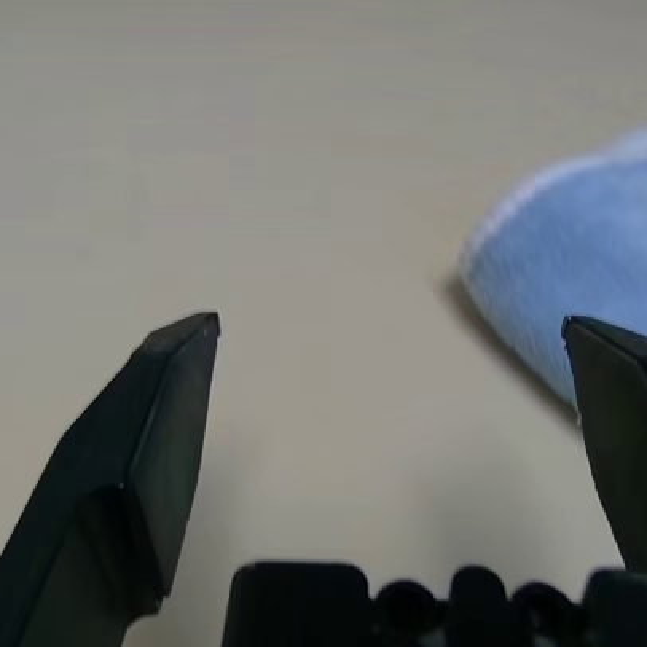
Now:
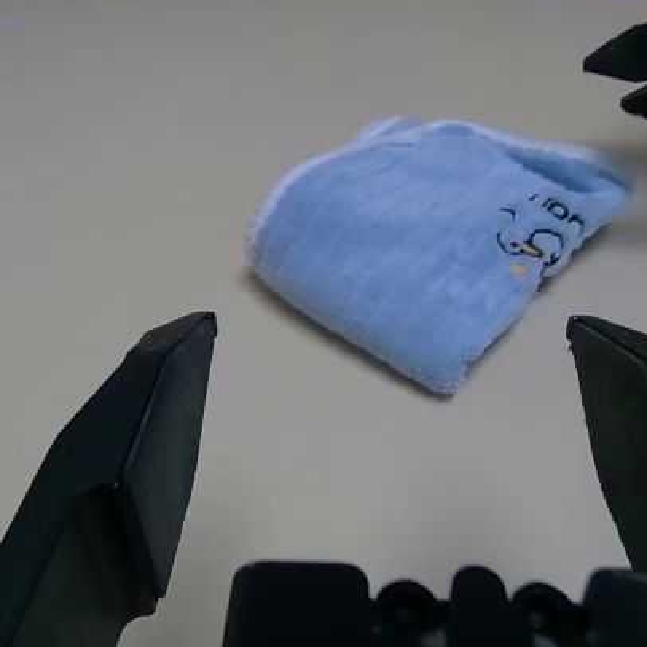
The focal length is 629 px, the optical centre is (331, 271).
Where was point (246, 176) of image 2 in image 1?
[459, 162]
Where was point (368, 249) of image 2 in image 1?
[639, 296]
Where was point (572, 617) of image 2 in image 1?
on the gripper
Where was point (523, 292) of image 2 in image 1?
out of view
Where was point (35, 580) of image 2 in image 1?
on the gripper
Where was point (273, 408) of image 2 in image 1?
[468, 480]
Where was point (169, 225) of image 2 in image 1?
[362, 202]
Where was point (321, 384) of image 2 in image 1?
[535, 463]
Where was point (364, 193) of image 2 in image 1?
[641, 219]
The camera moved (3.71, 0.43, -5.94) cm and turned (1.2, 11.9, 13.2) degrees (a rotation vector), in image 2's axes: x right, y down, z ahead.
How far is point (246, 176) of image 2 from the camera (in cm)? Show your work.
In image 1: (459, 162)
Lens distortion: small
Corrected for the turn = (459, 162) rotated by (-1.2, -11.9, -13.2) degrees = (301, 166)
Disparity in x = 301 - 246 = 55 px
Pixels from centre = 301 - 331 = -30 px
Depth = (focal length * move right - pixels from centre * move ahead) / disparity = (629 * 3.71 - (-30) * (-5.94)) / 55 = (2333.59 - 178.2) / 55 = 2155.39 / 55 = 39.2 cm
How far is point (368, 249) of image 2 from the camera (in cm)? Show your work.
In image 1: (639, 296)
Lens distortion: small
Corrected for the turn = (639, 296) rotated by (-1.2, -11.9, -13.2) degrees = (490, 255)
Disparity in x = 490 - 368 = 122 px
Pixels from centre = 490 - 331 = 159 px
Depth = (focal length * move right - pixels from centre * move ahead) / disparity = (629 * 3.71 - 159 * (-5.94)) / 122 = (2333.59 - (-944.46)) / 122 = 3278.05 / 122 = 26.9 cm
